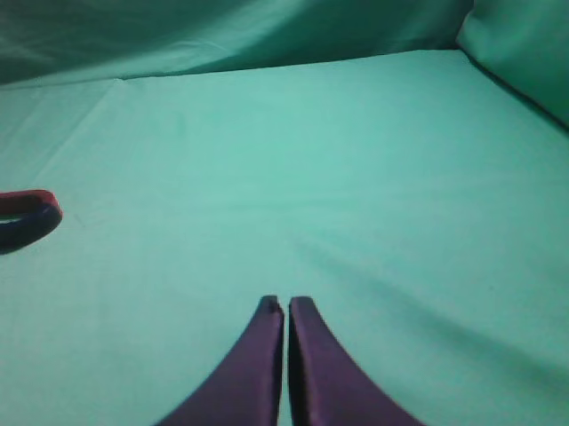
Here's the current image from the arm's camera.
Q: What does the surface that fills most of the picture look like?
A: It is a mostly empty, flat green surface with raised green sides behind it and to the right.
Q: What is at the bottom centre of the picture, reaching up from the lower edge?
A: The dark gripper fingers
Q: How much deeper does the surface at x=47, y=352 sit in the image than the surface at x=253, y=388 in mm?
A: 212 mm
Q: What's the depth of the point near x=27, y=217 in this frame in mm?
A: 376 mm
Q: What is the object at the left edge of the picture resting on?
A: It is resting on the flat green surface.
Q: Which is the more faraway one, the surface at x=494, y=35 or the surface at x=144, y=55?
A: the surface at x=144, y=55
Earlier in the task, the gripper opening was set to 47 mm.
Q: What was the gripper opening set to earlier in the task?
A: 47 mm
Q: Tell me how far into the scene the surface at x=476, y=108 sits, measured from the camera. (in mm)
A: 525 mm
